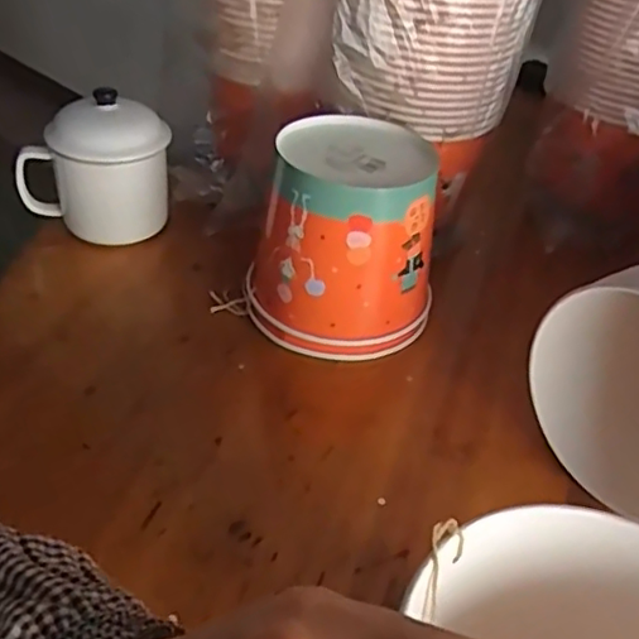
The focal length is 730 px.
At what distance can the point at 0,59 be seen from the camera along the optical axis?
2.514 m

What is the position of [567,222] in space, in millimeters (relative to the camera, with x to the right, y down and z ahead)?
(267, -104, 772)

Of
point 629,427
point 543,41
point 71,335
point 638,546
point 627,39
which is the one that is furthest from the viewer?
point 543,41

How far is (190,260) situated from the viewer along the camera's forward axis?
71.5 cm

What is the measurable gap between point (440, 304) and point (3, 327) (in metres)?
0.375

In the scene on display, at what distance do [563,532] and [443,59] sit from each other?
41.9 centimetres

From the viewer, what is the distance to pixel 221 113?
27.98 inches

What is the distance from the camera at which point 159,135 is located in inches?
26.45

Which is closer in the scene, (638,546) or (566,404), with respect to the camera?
(638,546)

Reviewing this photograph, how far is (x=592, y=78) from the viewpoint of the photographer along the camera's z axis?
0.700 meters

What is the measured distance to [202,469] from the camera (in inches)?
19.64

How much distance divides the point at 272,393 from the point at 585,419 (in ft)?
0.756

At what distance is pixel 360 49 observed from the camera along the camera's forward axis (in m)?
0.604

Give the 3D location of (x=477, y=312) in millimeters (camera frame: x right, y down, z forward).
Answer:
(148, -6, 674)

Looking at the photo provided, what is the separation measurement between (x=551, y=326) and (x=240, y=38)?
0.419m

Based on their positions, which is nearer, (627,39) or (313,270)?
(313,270)

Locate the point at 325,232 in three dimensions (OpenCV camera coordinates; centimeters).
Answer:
(0.4, -6.5, 54.5)

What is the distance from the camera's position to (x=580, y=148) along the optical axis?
0.734m

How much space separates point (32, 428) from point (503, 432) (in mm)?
349

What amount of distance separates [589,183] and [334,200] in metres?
0.347

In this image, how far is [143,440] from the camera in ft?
1.687

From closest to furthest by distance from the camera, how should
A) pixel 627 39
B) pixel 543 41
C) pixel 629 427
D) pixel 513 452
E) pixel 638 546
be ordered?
1. pixel 638 546
2. pixel 629 427
3. pixel 513 452
4. pixel 627 39
5. pixel 543 41

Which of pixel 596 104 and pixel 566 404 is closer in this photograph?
pixel 566 404
